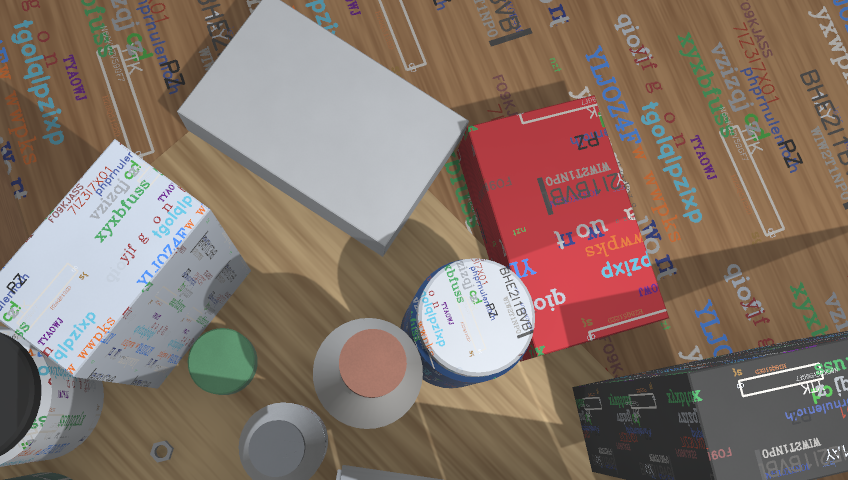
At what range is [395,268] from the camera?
627 mm

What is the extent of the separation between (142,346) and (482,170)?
244mm

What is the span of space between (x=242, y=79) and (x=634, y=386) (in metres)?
0.332

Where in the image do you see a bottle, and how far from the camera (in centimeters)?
[283, 443], 47.2 centimeters

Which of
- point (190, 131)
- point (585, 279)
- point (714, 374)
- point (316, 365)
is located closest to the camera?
point (714, 374)

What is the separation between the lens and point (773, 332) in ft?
2.110

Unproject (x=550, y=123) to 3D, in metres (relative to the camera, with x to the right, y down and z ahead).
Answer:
(0.087, -0.080, 0.596)

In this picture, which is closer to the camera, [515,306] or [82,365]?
[82,365]

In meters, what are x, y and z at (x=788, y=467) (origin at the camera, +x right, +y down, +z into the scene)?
(0.170, 0.106, 0.405)

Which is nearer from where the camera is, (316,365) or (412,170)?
(316,365)

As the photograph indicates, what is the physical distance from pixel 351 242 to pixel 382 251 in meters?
0.030

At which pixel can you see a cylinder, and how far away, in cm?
(222,361), 58.3 cm

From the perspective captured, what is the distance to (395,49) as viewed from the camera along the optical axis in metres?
0.661

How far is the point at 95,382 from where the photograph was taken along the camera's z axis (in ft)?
1.877

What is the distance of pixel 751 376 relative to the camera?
1.352ft

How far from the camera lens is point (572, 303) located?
1.877ft

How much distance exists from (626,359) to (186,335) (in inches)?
12.16

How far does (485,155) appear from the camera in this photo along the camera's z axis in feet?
1.926

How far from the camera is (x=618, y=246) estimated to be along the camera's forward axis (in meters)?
0.582
